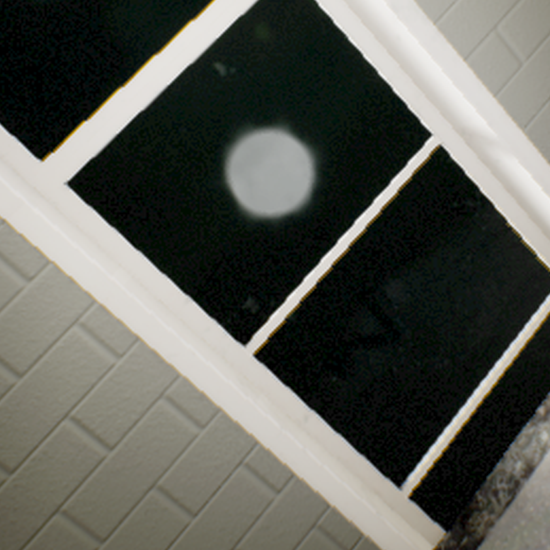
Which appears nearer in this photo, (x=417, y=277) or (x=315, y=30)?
(x=315, y=30)

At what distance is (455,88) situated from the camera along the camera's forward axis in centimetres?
217

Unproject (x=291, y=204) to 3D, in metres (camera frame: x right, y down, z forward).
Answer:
(0.06, -0.25, 2.30)

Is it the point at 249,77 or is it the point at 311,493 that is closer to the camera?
the point at 249,77

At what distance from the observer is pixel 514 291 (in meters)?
2.62

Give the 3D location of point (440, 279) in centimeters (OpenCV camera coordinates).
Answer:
(61, 0, 252)

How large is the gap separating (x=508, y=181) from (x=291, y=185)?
32.2 inches

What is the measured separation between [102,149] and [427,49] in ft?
3.56

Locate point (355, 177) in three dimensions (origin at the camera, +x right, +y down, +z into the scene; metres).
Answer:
(0.29, -0.35, 2.34)

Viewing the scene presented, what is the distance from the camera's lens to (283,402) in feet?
7.89

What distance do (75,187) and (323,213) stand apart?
0.81 metres

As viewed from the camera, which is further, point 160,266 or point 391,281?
point 391,281

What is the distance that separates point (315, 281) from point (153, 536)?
2.90 feet

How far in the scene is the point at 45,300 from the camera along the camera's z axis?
196cm

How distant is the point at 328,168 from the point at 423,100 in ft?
1.41

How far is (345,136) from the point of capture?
2303 millimetres

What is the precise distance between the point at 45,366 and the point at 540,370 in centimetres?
183

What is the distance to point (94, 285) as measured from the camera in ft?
6.45

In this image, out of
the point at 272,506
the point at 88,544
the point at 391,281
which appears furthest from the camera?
the point at 391,281

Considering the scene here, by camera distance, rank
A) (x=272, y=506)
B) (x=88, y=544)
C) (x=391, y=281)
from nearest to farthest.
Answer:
(x=88, y=544)
(x=272, y=506)
(x=391, y=281)

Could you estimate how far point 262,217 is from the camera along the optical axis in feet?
7.47

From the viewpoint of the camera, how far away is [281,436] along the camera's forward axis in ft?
7.29

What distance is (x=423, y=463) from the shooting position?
2.62 m
